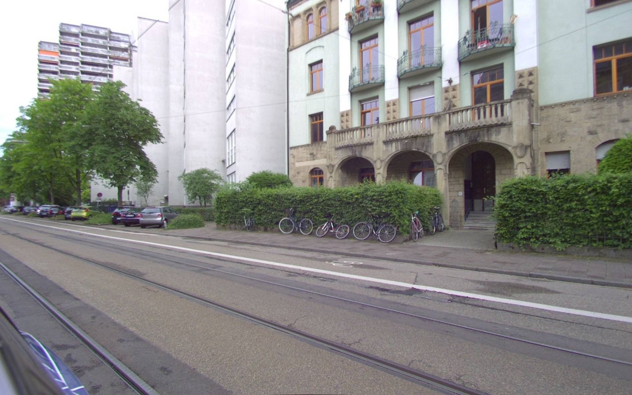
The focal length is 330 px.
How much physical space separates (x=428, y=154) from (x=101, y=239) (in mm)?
15536

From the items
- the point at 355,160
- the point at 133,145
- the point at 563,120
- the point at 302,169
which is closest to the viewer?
the point at 563,120

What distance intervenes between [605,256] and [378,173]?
32.0 feet

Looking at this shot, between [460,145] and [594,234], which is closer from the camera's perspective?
[594,234]

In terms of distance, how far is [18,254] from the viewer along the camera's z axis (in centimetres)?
1006

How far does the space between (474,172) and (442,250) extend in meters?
8.61

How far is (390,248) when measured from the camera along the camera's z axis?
34.5 feet

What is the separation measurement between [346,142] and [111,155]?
68.8ft

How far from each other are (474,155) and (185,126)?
27.2 m

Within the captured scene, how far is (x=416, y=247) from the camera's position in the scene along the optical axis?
34.3 feet

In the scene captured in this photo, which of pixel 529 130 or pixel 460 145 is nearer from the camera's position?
pixel 529 130

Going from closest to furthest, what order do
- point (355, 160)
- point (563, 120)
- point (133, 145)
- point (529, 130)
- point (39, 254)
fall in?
point (39, 254) < point (529, 130) < point (563, 120) < point (355, 160) < point (133, 145)

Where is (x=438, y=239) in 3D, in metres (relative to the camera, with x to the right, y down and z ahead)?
(4.69, 1.53, 12.06)

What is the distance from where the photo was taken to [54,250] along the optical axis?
11.2m

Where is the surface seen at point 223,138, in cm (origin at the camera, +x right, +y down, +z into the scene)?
(-929, -592, 3476)

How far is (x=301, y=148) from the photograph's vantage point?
22.9 m

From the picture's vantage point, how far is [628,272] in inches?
257

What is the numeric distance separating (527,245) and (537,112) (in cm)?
728

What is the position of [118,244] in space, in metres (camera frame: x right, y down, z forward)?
(-7.44, 1.82, 12.67)

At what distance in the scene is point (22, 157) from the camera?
4584 cm

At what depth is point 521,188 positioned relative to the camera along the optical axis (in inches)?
363

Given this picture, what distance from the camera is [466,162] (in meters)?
15.8

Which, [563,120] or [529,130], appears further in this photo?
[563,120]
